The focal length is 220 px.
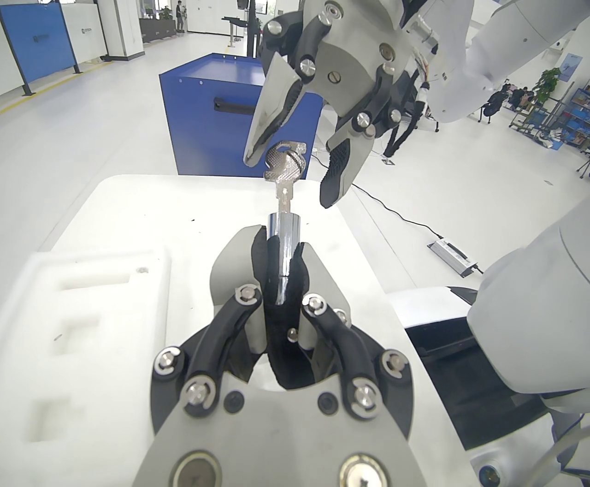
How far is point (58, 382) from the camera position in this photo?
0.714 feet

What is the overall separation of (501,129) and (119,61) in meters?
8.591

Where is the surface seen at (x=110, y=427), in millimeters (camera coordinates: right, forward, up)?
(-167, 196, -175)

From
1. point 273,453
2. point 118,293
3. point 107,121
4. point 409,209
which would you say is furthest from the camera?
point 107,121

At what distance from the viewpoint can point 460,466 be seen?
0.748 ft

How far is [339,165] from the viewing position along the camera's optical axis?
0.152m

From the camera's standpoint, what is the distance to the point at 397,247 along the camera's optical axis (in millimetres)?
1465

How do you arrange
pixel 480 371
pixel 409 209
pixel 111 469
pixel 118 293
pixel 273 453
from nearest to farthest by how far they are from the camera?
1. pixel 273 453
2. pixel 111 469
3. pixel 118 293
4. pixel 480 371
5. pixel 409 209

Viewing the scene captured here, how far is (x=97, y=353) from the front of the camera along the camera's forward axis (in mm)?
245

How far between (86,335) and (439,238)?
1929mm

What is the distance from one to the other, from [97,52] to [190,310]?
619.4 cm

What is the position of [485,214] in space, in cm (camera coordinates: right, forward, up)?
(189.5, 195.4, 31.1)

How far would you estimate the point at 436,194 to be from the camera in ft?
6.759

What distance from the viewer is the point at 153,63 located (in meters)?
4.308

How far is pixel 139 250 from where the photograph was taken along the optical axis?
0.360 m

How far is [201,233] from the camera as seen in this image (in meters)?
0.448

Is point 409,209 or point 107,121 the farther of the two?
point 107,121

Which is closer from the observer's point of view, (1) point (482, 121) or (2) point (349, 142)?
(2) point (349, 142)

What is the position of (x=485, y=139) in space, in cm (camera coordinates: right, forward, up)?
(378.9, 384.3, 202.5)

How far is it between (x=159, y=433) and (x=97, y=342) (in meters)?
0.290

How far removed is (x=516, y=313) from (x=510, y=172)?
157.44 inches

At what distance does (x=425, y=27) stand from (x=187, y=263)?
417mm

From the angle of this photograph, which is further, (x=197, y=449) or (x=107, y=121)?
(x=107, y=121)
